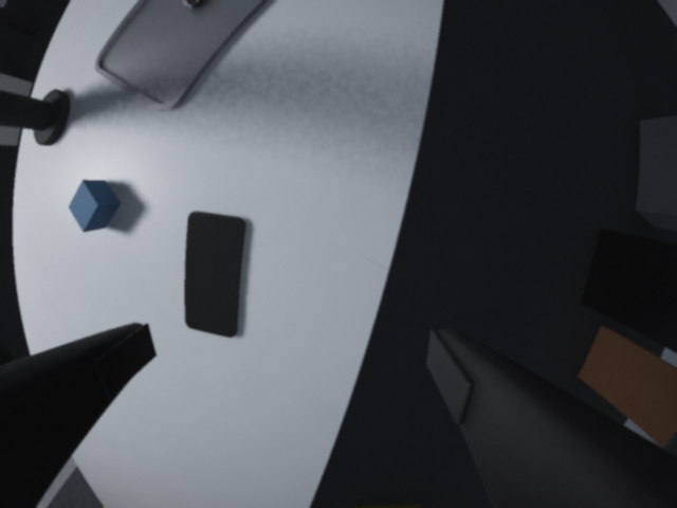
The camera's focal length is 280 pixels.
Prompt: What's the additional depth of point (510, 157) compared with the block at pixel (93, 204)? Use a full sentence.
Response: Along the depth axis, point (510, 157) lies beyond the block at pixel (93, 204) by 92.6 cm.

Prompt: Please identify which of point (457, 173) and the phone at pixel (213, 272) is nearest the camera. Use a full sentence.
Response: For point (457, 173) versus the phone at pixel (213, 272), closer to the camera is the phone at pixel (213, 272).

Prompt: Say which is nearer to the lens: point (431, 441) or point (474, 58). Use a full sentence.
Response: Comparing point (431, 441) with point (474, 58), the nearer to the camera is point (474, 58).

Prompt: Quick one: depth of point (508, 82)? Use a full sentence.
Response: The camera is separated from point (508, 82) by 107.6 cm.

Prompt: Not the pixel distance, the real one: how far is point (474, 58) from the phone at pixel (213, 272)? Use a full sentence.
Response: Measured point to point, point (474, 58) and the phone at pixel (213, 272) are 149.9 cm apart.

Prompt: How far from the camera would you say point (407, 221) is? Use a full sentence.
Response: In this image, the depth of point (407, 221) is roughly 119.7 cm.

